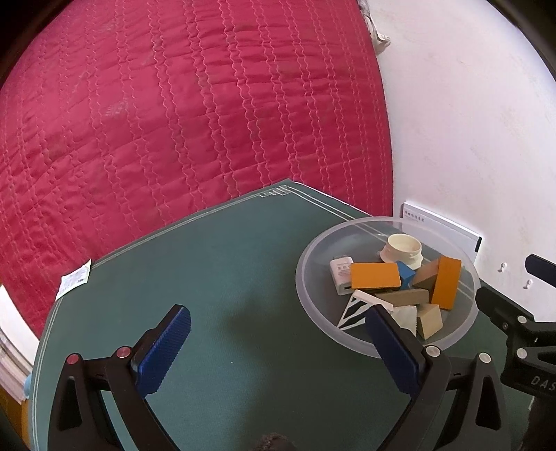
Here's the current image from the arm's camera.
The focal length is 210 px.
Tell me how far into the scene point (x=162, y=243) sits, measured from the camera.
about 43.9 cm
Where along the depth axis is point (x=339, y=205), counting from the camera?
about 43.3 cm
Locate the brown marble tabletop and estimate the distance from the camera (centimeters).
not in frame
